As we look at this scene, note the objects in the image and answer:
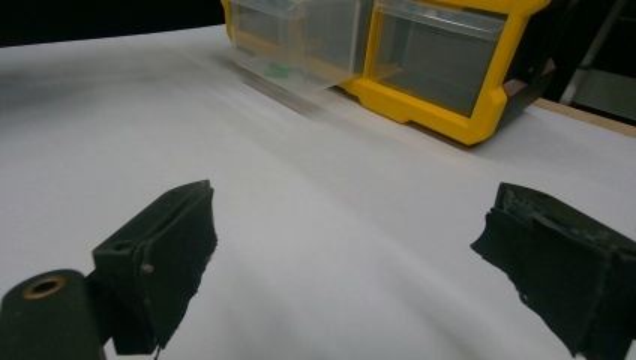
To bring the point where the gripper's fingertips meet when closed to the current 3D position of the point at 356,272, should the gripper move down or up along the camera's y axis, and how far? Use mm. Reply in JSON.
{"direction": "down", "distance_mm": 43}

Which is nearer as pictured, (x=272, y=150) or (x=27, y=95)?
(x=272, y=150)

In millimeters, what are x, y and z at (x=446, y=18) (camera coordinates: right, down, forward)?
(100, -126, 253)

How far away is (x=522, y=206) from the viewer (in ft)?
0.247

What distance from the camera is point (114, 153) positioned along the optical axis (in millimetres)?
251

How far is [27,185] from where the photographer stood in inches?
8.56

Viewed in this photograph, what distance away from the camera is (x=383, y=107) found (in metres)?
0.323

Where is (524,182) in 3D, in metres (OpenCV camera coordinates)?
(0.160, 0.002, 0.251)

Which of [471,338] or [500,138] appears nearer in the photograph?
[471,338]

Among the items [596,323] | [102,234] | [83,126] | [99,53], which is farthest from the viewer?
[99,53]

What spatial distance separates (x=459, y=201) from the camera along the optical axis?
228 millimetres

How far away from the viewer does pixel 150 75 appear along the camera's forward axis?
382 millimetres

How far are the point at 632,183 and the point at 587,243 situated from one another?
0.278 meters

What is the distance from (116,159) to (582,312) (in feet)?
0.907

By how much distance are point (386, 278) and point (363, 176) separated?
9.1 cm

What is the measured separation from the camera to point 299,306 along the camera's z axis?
15.7 cm

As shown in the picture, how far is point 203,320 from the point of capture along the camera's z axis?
0.149 metres

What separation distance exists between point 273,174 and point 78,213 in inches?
4.89

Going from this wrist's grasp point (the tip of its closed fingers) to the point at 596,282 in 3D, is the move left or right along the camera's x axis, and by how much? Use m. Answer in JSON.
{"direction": "right", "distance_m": 0.043}

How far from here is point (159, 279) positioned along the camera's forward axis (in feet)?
0.224

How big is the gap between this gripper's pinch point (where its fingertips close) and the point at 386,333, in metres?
0.077

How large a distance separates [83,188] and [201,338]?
0.146 metres

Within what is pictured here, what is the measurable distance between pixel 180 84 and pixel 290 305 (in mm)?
302

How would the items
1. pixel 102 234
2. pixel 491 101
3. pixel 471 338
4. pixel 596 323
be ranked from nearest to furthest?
pixel 596 323
pixel 471 338
pixel 102 234
pixel 491 101

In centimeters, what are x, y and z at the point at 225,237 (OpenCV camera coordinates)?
(-5.3, 3.4, 19.0)

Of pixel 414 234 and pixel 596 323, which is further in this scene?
pixel 414 234

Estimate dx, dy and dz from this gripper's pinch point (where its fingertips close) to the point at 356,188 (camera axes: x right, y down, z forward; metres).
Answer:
(0.019, 0.000, 0.121)
